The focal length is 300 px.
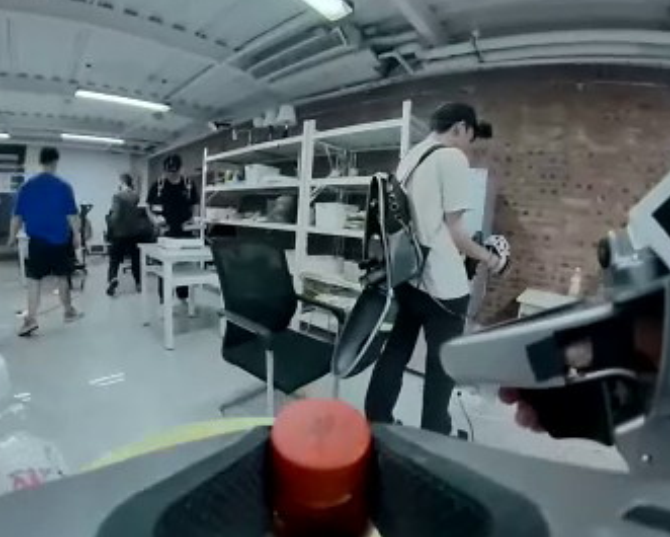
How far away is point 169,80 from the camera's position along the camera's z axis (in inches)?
132.45

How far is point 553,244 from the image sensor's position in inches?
81.82

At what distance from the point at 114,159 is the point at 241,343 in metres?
5.583

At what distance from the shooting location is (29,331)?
1.987 meters

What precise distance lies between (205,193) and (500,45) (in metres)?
3.685

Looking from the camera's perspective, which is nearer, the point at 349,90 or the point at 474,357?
the point at 474,357

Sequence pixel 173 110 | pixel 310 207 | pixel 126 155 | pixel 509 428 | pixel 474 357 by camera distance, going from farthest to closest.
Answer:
pixel 126 155 > pixel 173 110 > pixel 310 207 > pixel 509 428 > pixel 474 357

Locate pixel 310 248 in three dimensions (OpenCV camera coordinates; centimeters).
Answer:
(-26.9, -22.8, 339.8)

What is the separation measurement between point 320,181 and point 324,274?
2.639 feet

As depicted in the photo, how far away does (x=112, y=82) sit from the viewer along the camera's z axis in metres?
3.203

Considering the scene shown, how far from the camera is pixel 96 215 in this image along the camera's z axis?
481.1cm

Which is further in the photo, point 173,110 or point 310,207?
point 173,110

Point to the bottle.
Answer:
[320, 489]

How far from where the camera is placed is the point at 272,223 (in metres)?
2.973

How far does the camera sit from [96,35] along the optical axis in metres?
2.103

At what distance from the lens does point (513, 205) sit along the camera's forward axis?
7.374 feet

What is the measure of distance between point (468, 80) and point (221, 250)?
8.134ft

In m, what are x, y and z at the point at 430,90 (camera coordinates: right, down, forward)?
(0.889, -1.631, 2.554)
